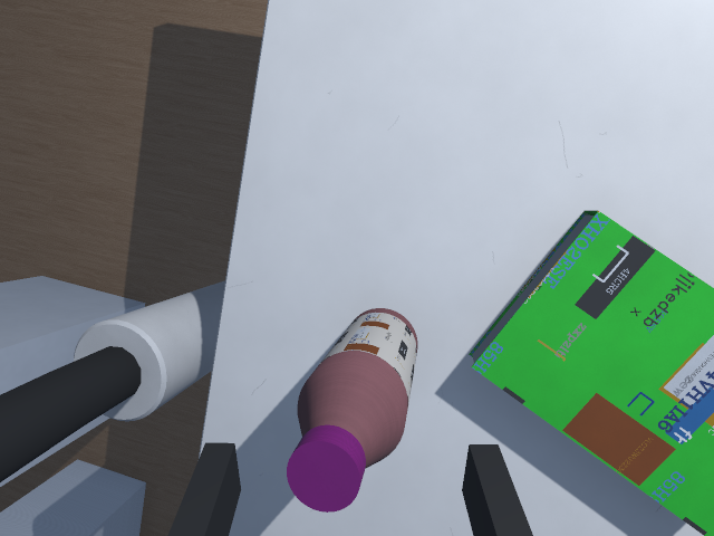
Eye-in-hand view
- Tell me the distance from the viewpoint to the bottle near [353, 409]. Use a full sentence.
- The estimated depth of the bottle near [353, 409] from the camera is 0.195m.
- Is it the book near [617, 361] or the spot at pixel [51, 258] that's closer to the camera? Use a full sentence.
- Measured from the camera, the closer of the book near [617, 361] and the spot at pixel [51, 258] is the book near [617, 361].
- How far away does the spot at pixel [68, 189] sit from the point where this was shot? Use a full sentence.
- The image puts the spot at pixel [68, 189] at a depth of 1.460m.
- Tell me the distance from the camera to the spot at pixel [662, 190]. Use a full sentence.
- From the lens, the spot at pixel [662, 190] is about 0.292m away.
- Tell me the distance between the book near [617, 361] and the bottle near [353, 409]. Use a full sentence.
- The vector from the book near [617, 361] to the bottle near [353, 409] has a length of 0.194m.
